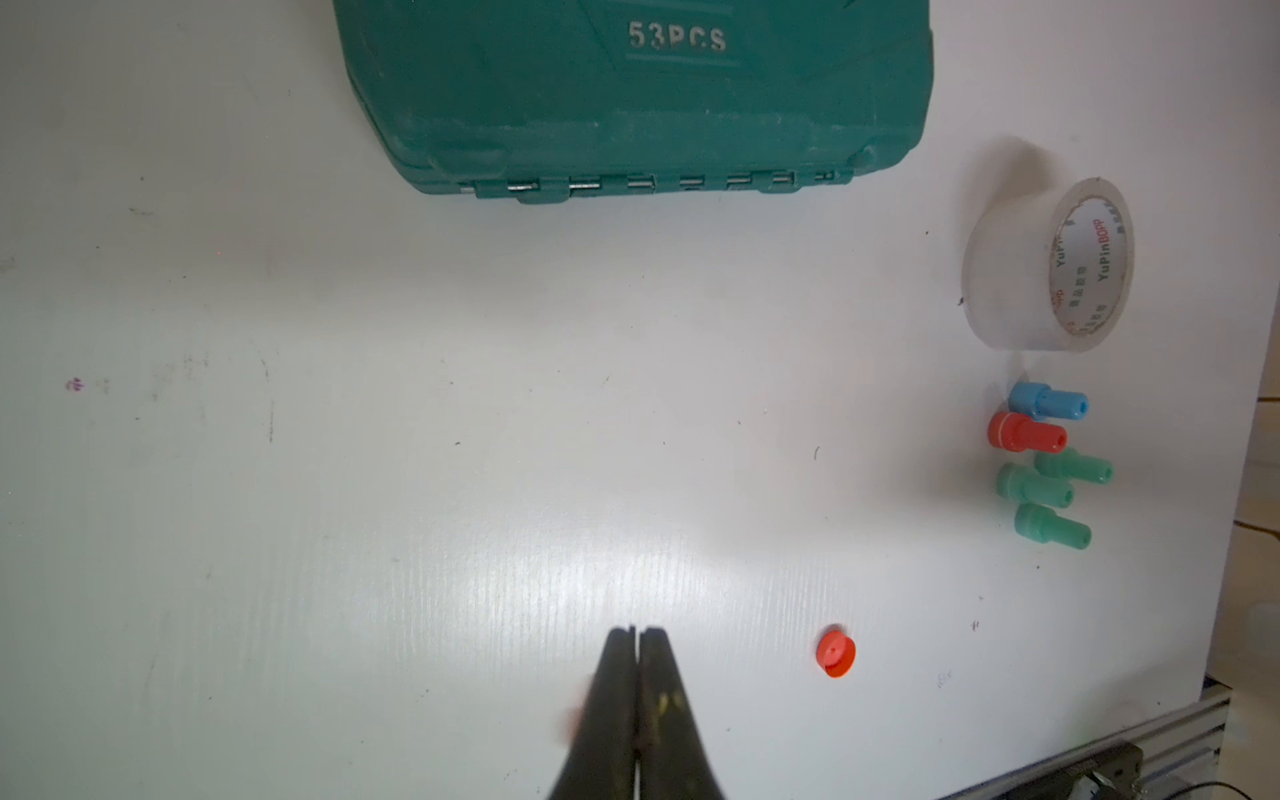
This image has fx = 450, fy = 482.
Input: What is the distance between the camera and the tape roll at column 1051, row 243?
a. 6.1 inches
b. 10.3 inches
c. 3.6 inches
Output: b
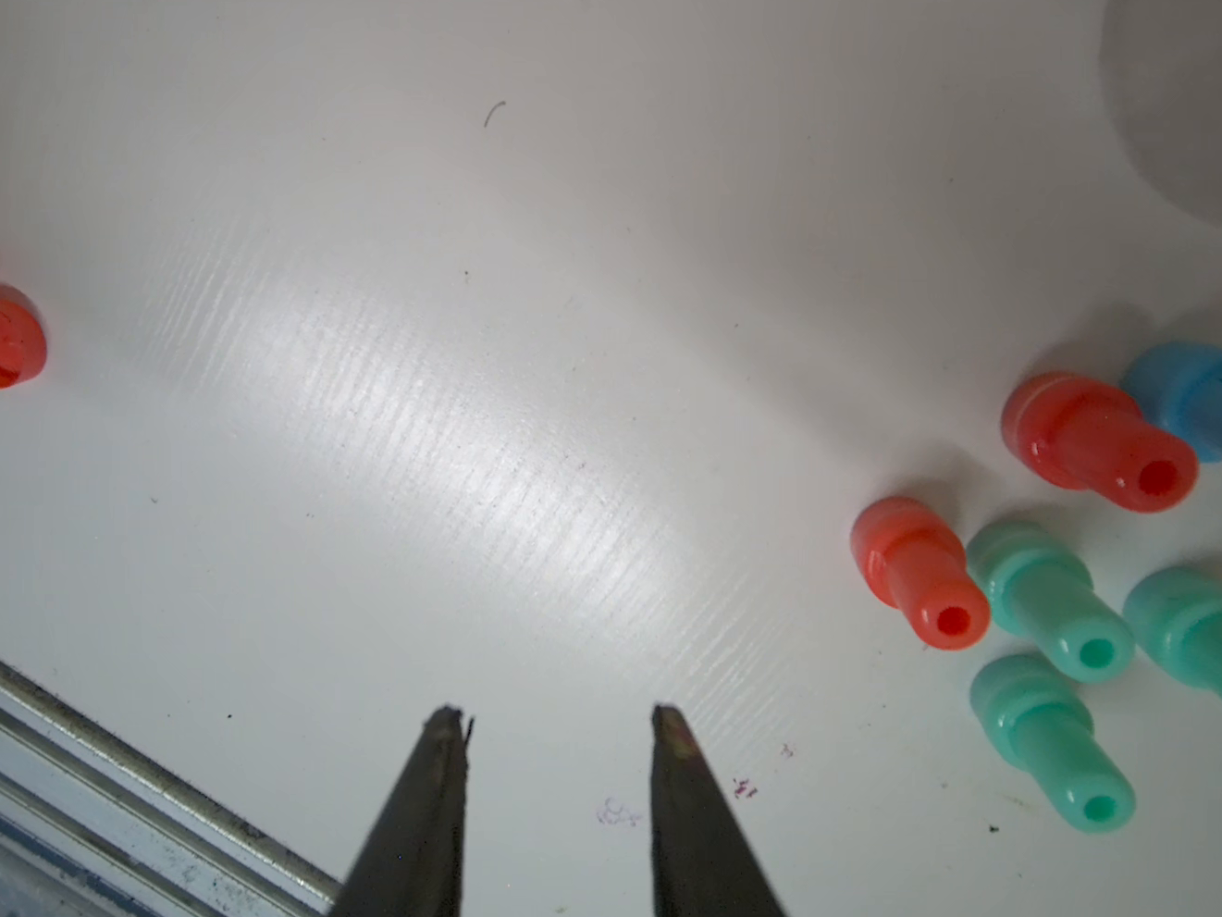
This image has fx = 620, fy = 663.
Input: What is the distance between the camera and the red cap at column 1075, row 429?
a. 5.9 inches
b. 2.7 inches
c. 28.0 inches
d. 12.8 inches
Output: a
